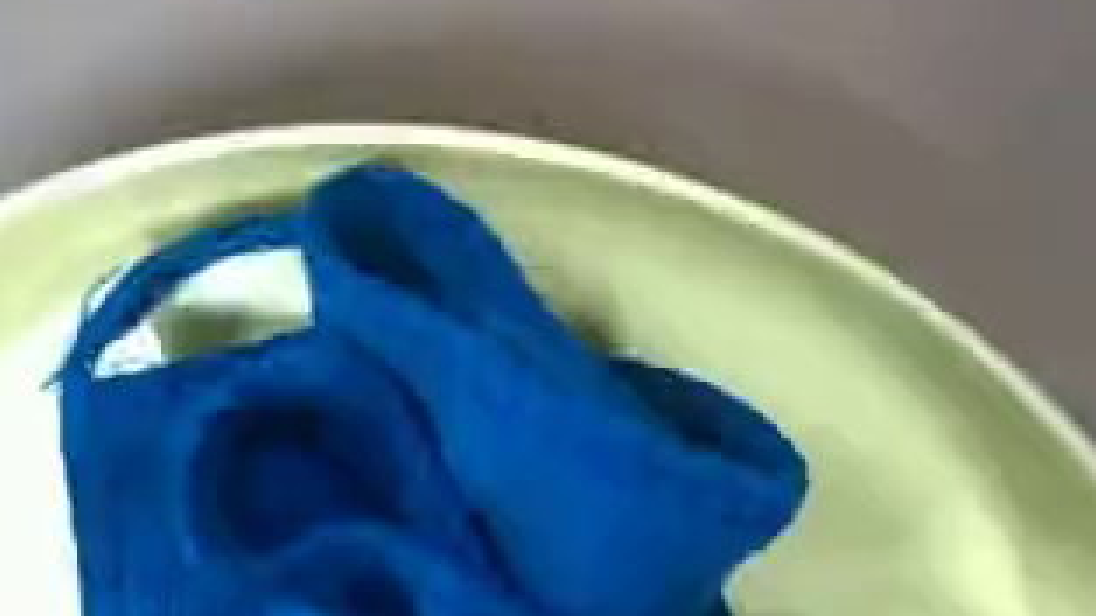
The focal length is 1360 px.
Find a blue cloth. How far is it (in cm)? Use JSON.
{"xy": [411, 544], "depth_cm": 12.5}
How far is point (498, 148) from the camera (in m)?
0.14
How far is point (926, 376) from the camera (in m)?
0.15
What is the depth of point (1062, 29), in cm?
13.9
